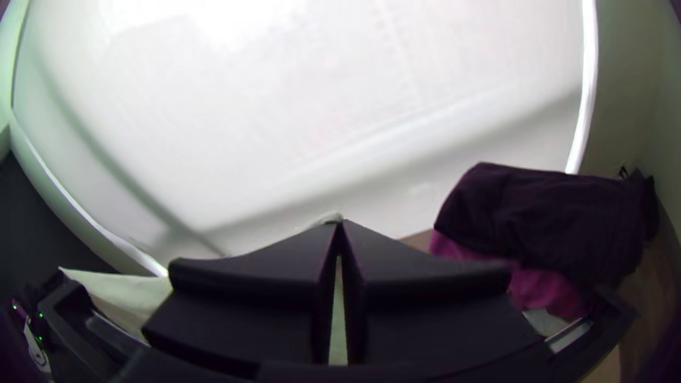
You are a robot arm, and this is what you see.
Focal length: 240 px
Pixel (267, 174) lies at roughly 53.2 centimetres from the camera.
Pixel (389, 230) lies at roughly 60.5 centimetres from the camera.
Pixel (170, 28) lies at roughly 29.6 centimetres from the camera.
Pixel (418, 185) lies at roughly 57.3 centimetres from the camera.
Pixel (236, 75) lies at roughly 37.7 centimetres from the camera.
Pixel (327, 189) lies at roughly 57.3 centimetres from the camera.
